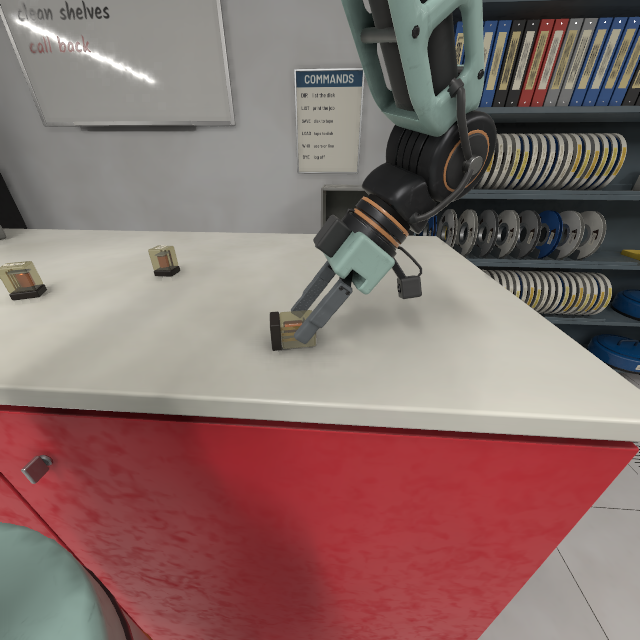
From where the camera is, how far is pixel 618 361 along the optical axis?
1.88 m

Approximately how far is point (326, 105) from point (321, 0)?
1.375 ft

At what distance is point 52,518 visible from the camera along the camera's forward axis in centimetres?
43.2

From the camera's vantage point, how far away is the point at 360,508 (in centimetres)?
35.9

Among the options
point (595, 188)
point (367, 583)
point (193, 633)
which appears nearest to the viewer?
point (367, 583)

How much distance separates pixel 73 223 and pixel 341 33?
6.957 ft

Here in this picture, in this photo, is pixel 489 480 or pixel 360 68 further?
pixel 360 68

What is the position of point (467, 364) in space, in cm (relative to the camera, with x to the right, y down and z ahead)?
(16.6, 5.0, 31.4)

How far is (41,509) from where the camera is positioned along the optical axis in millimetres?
420

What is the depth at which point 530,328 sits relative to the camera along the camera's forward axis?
384 millimetres

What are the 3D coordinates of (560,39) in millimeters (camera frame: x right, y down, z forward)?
(1002, -1169, 1165)

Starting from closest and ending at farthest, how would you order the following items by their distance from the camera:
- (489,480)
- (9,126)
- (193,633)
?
(489,480), (193,633), (9,126)

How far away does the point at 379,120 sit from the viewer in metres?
1.60

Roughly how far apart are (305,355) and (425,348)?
14.7 cm

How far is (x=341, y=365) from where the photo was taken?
0.31 metres

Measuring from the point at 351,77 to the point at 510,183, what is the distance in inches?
40.05

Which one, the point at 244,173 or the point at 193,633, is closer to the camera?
the point at 193,633

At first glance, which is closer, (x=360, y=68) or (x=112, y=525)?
(x=112, y=525)

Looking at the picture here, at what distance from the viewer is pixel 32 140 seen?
5.819 ft

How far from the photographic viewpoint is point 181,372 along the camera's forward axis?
30.1 centimetres

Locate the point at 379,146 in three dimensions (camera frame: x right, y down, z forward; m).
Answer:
(0.353, -1.030, 1.659)

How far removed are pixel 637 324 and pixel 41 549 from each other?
2.65m

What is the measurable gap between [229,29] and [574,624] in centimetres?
290.8
